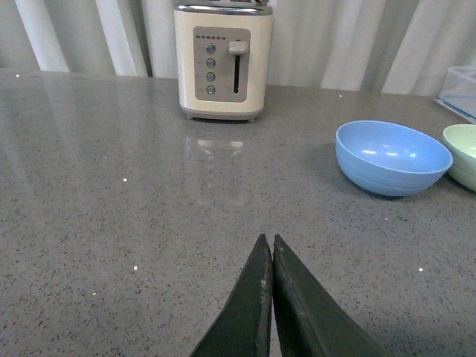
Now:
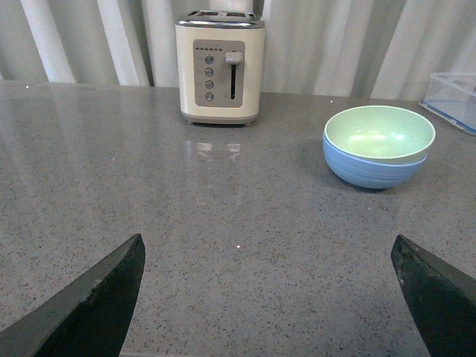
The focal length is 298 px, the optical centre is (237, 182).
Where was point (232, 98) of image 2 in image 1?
[235, 92]
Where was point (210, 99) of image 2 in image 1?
[212, 92]
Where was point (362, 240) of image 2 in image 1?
[380, 257]
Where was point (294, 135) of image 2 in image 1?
[302, 133]
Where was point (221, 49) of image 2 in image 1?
[224, 38]
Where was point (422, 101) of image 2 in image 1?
[437, 96]
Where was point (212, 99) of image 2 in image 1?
[213, 92]
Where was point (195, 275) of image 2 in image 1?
[192, 299]
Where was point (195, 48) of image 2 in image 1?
[196, 36]
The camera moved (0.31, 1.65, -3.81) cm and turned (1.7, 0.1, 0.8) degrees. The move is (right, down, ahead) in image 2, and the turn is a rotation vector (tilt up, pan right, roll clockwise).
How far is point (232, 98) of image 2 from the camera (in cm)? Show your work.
Match in image 1: (235, 92)
Lens distortion: small
Without the rotation = (235, 92) rotated by (-1.7, -0.1, -0.8) degrees = (233, 102)
Parallax in y = 102 − 98 = 4 px, too small to triangulate
Depth ≈ 53.8 cm
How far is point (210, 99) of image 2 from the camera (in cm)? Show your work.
Match in image 1: (212, 92)
Lens distortion: small
Without the rotation = (212, 92) rotated by (-1.7, -0.1, -0.8) degrees = (211, 102)
Parallax in y = 102 − 99 = 3 px, too small to triangulate
Depth ≈ 53.9 cm
